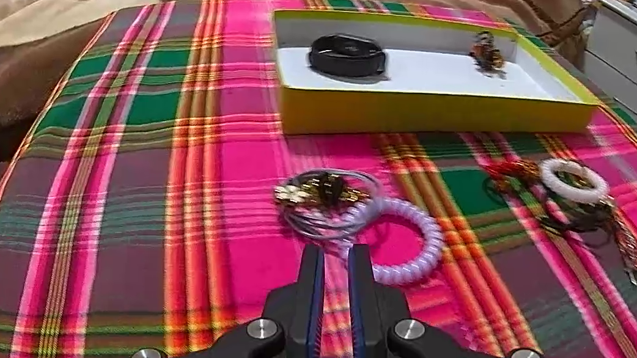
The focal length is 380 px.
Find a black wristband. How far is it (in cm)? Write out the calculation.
Position in the image: (338, 60)
Edges: (309, 51), (385, 61)
Size in the image = √((385 − 309)² + (61 − 51)²) = 77 px
Real size ≈ 6.4 cm
Distance = focal length × real size / size in the image = 380 × 6.4 / 77 = 31.6 cm
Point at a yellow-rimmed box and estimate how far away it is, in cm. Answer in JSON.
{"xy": [397, 107], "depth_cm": 24.1}
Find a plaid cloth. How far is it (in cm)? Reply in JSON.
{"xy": [131, 228], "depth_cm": 16.5}
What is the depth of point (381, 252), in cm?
18.0
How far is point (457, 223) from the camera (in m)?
0.20
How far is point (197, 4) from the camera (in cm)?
41.2
